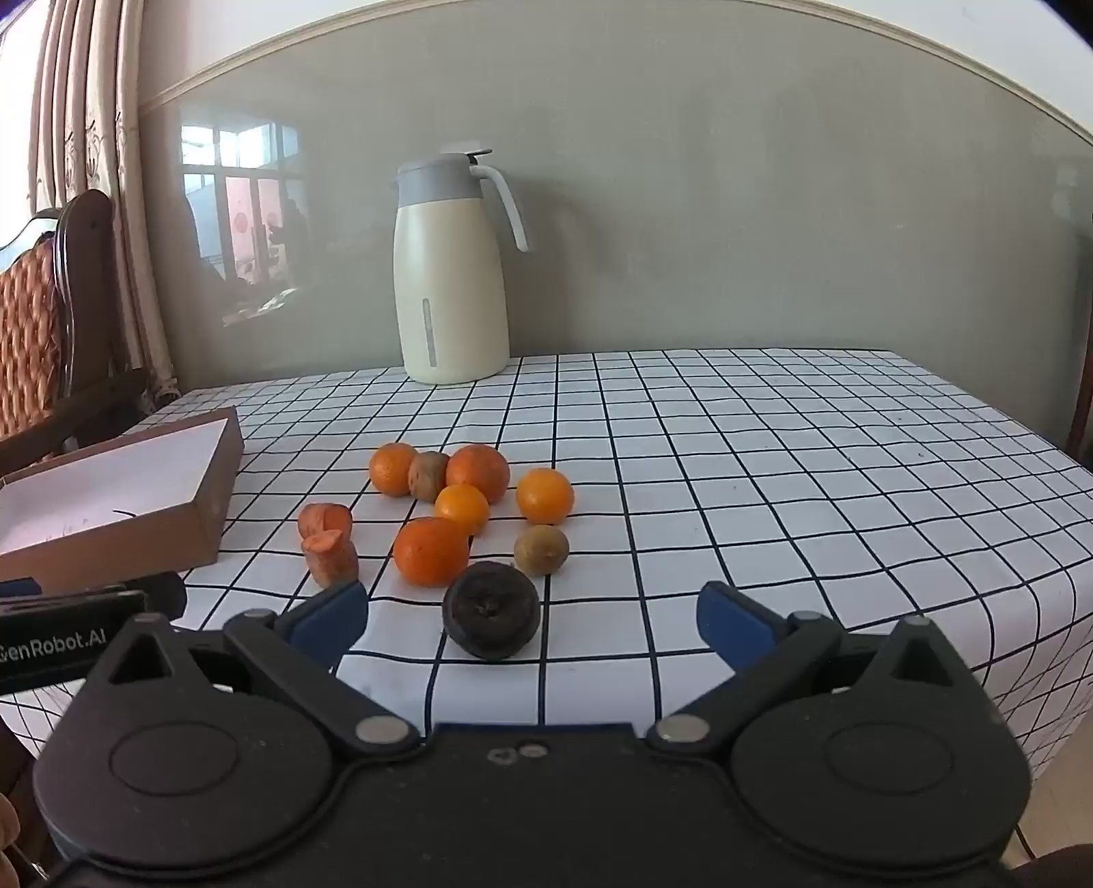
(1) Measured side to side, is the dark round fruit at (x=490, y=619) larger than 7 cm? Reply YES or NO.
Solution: NO
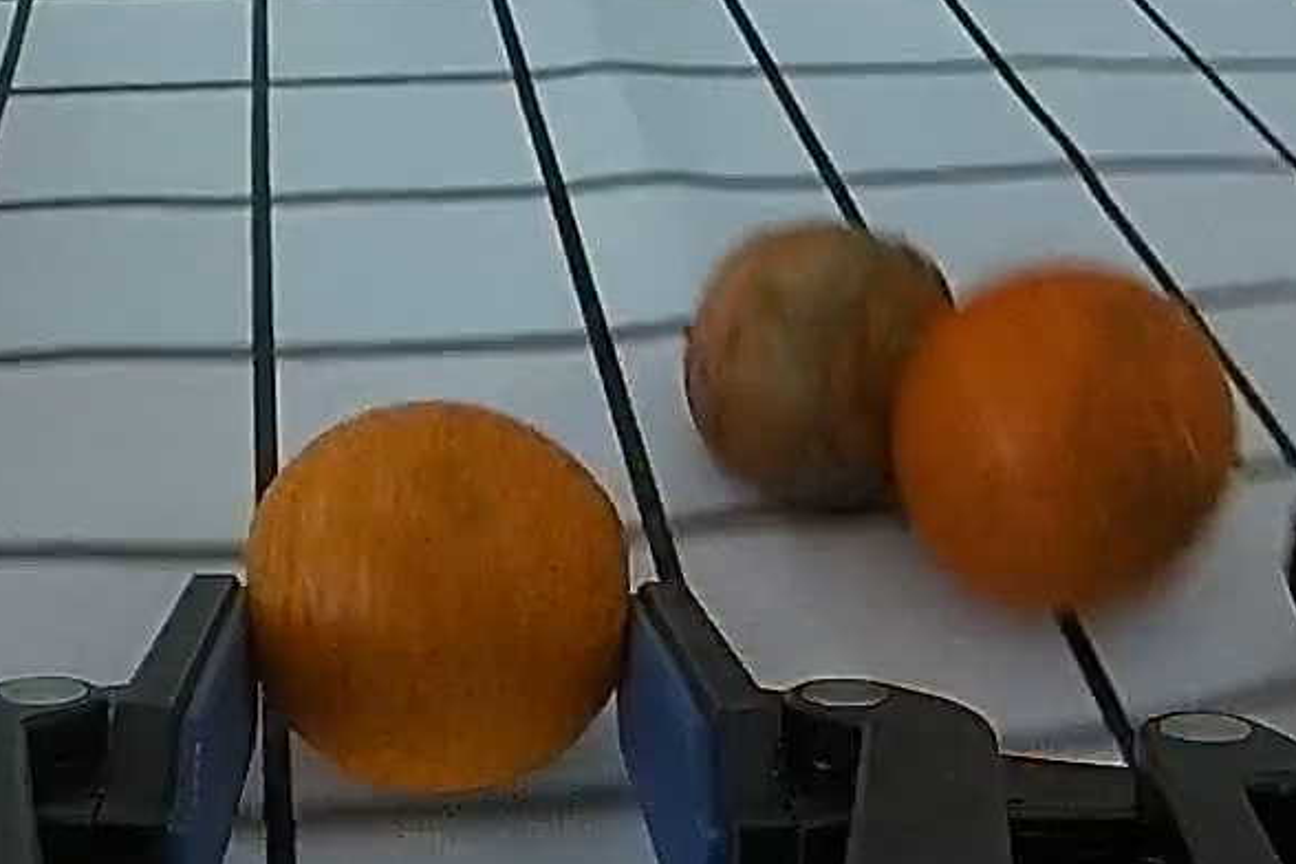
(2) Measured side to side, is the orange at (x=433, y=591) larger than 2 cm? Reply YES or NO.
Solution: YES
